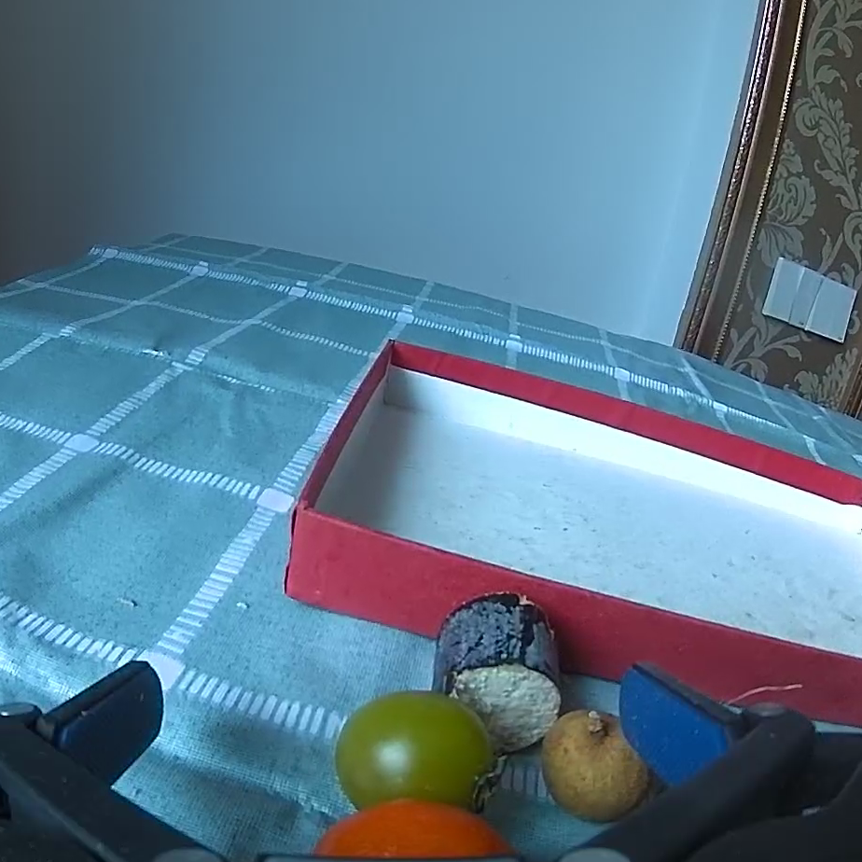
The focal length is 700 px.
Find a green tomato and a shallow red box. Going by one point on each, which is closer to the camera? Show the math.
Green tomato: at (410, 743), depth ≈ 14.0 cm
Shallow red box: at (730, 562), depth ≈ 29.9 cm
Compare the depths: 14.0 < 29.9
Closer: green tomato
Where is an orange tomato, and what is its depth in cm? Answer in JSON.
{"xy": [394, 827], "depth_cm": 11.5}
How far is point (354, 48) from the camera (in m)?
0.738
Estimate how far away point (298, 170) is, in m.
0.809
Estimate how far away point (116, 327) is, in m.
0.402
